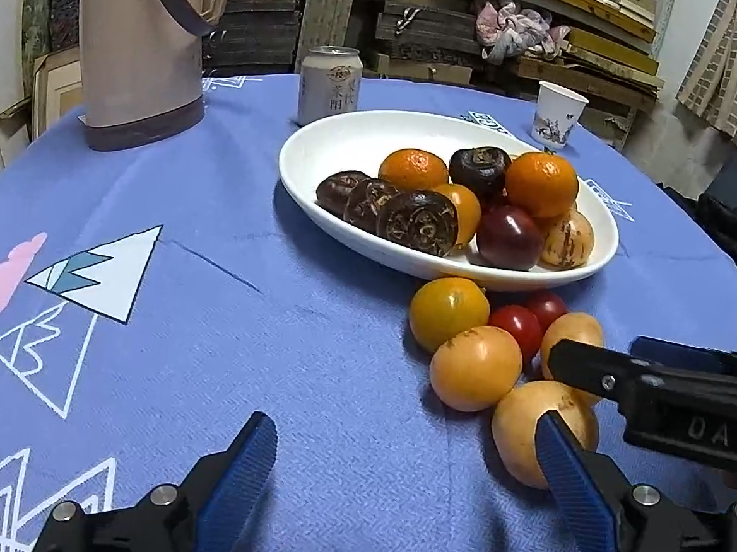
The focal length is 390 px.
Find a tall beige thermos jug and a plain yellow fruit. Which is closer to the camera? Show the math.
Tall beige thermos jug: at (137, 84), depth ~ 27.4 cm
Plain yellow fruit: at (476, 366), depth ~ 15.0 cm
Depths: 15.0 < 27.4
Closer: plain yellow fruit
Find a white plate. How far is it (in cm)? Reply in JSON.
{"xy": [358, 141], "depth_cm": 32.0}
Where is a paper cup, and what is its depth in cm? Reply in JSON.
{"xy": [561, 107], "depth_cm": 43.7}
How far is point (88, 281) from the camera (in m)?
0.18
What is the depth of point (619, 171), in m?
0.47
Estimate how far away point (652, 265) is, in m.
0.30
